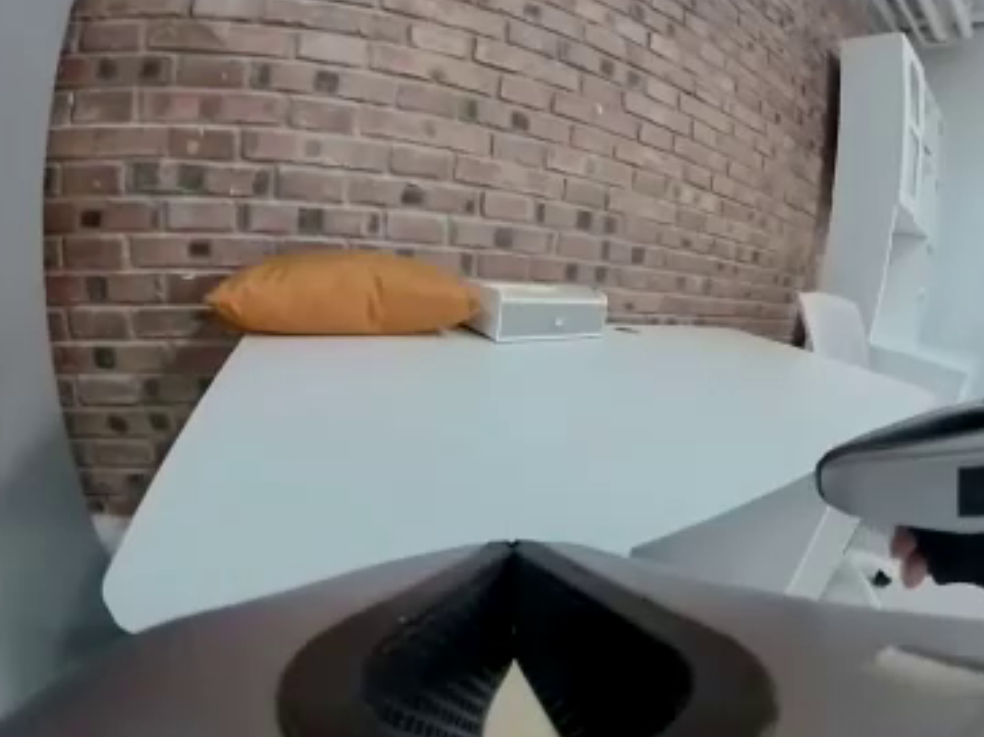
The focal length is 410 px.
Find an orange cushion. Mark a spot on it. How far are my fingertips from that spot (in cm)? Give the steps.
Where the fingertips would meet: at (548, 538), depth ≈ 11.0 cm
Orange cushion: at (310, 291), depth ≈ 51.3 cm
Forward = object depth − fingertip depth = 51.3 − 11.0 = 40.3 cm
Right of the fingertips ≈ -29.0 cm
Down from the fingertips ≈ -13.3 cm
Distance = √(forward² + right² + down²) = √(40.3² + (-29.0)² + (-13.3)²) = 51.4 cm
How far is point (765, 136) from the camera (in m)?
1.14
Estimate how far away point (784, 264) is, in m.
1.37
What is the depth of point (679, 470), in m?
0.31
